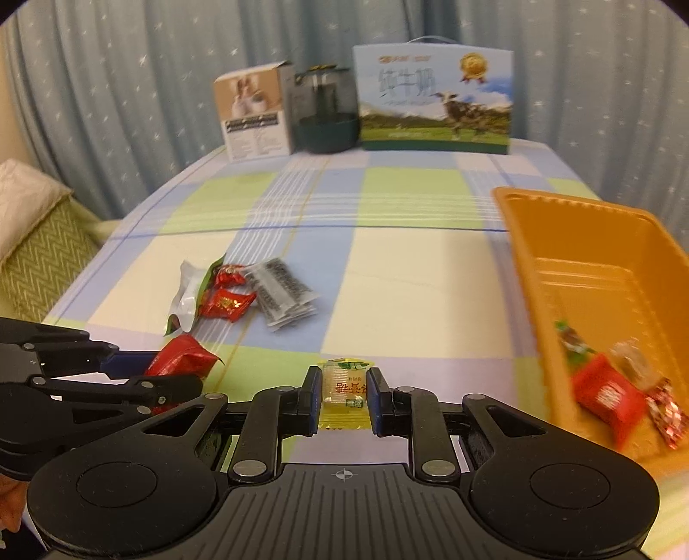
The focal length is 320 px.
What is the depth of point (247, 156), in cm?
58.9
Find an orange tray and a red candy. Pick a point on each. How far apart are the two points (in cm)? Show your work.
Orange tray: pixel (597, 265), depth ≈ 27.2 cm
Red candy: pixel (223, 304), depth ≈ 26.9 cm
Difference in the image plane ≈ 38.4 cm
Depth difference = 27.2 - 26.9 = 0.3 cm
Total distance = sqrt(difference in the image plane^2 + depth difference^2) = sqrt(38.4^2 + 0.3^2) = 38.4 cm
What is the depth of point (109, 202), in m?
1.030
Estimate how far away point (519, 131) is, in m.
0.622
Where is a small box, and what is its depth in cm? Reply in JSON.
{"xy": [252, 98], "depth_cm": 50.6}
